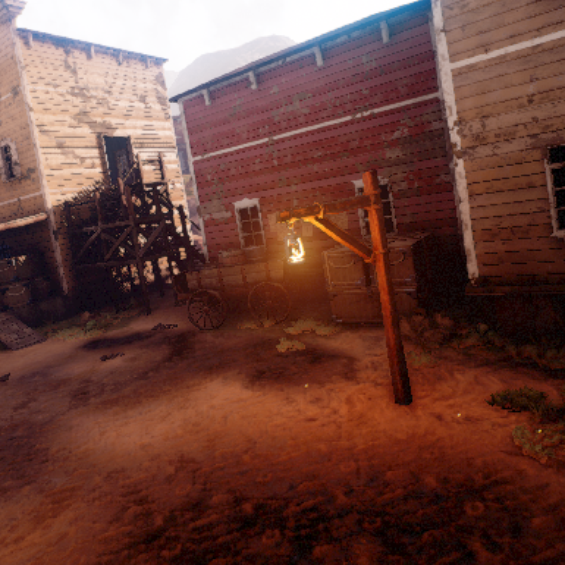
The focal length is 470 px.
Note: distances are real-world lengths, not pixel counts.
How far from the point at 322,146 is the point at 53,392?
9.23 m

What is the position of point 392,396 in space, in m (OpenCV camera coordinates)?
(1.59, 1.68, 7.62)

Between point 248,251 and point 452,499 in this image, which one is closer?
point 452,499

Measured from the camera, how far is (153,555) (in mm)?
4772

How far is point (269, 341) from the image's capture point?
11226 mm

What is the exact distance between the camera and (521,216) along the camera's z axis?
8.70 m

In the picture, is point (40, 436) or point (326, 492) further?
point (40, 436)

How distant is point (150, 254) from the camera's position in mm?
17475

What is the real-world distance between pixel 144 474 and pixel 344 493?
8.40 ft

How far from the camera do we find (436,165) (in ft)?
38.9

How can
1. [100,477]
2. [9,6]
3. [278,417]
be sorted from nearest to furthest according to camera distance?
[100,477] → [278,417] → [9,6]

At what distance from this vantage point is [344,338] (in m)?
10.7

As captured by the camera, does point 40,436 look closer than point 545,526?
No

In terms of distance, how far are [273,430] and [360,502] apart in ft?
6.41

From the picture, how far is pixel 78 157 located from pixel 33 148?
1.90 meters

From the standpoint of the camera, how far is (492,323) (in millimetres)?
9483

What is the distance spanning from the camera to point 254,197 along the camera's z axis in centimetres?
1449

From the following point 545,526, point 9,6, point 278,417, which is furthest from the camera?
point 9,6

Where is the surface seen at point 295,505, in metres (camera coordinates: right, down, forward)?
(0.09, 2.34, 5.33)

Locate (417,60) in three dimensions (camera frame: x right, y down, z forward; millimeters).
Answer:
(3174, -5373, 11450)

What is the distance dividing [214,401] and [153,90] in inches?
727

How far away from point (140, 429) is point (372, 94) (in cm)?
968

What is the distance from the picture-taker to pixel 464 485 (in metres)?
5.44
